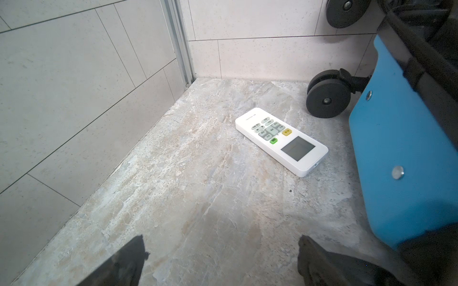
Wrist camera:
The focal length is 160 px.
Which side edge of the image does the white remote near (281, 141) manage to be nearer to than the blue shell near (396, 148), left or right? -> left
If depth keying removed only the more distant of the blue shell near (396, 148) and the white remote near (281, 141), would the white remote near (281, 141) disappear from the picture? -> yes
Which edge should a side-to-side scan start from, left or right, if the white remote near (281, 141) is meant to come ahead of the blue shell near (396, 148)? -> left
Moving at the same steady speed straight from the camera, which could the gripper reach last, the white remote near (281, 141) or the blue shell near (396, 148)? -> the white remote
